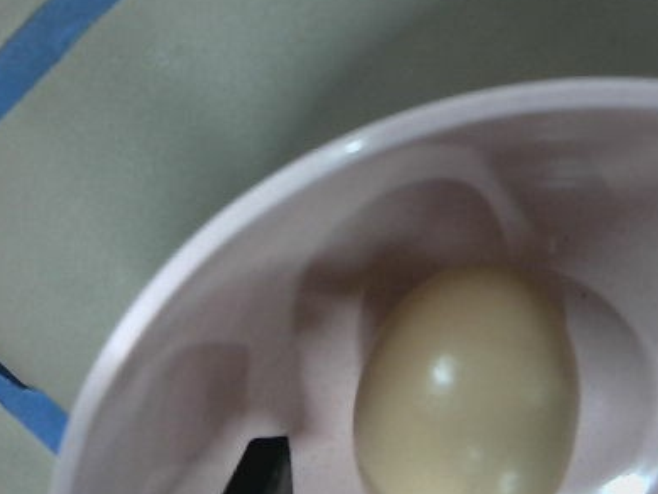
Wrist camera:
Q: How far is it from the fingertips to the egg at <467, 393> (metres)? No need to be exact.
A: 0.03
